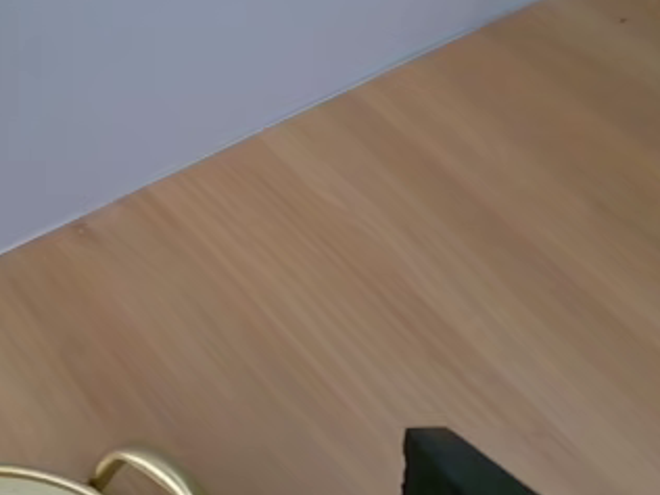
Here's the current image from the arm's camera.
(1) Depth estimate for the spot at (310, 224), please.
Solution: Around 480 mm
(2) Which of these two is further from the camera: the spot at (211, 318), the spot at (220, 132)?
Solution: The spot at (220, 132)
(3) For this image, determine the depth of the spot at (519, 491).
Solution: Around 93 mm
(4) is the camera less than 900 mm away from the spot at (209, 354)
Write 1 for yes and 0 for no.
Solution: 1
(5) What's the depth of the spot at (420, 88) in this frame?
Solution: Around 570 mm
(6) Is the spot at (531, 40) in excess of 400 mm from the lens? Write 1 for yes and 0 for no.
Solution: 1
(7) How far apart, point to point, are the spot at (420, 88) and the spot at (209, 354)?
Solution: Around 258 mm
